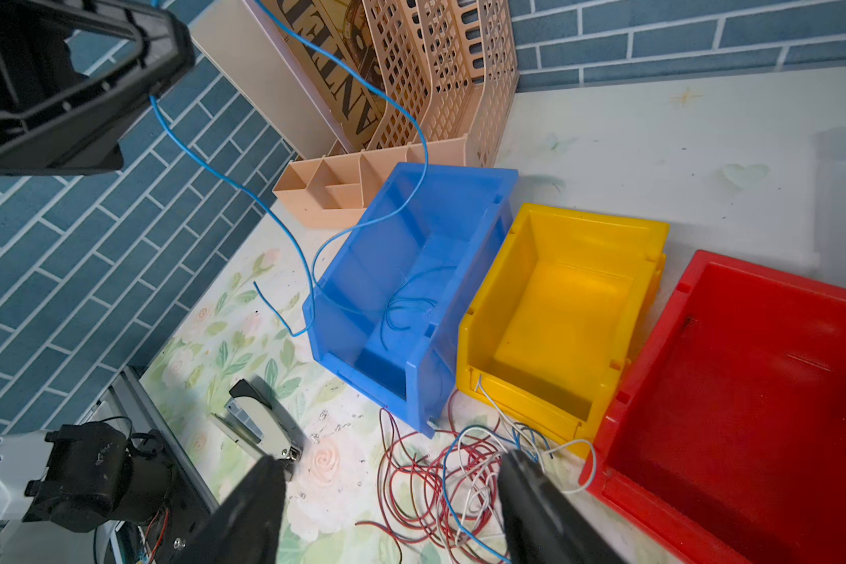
[request] Lateral offset, tool tip to the yellow bin located at (568,290)?
1: left: 19.3 cm
2: right: 19.3 cm
[reply] 2: right: 19.3 cm
[request] Work out how far the gripper fingertips are from the blue bin located at (402,277).
1: 36.9 cm
2: 19.4 cm
3: 10.2 cm
[reply] 1: 36.9 cm
[request] How much farther forward along the gripper's axis is the yellow bin located at (568,290) than the fingertips?
1: 6.6 cm
2: 49.4 cm
3: 25.2 cm
4: 12.9 cm
[reply] 3: 25.2 cm
[request] does the gripper need to shift right to line up with the stapler located at (261,436)
1: Yes
2: No
[reply] 2: No
[request] Robot self-check: advance 40 cm in gripper direction; still short of the stapler located at (261,436)?
1: No
2: Yes
[reply] 1: No
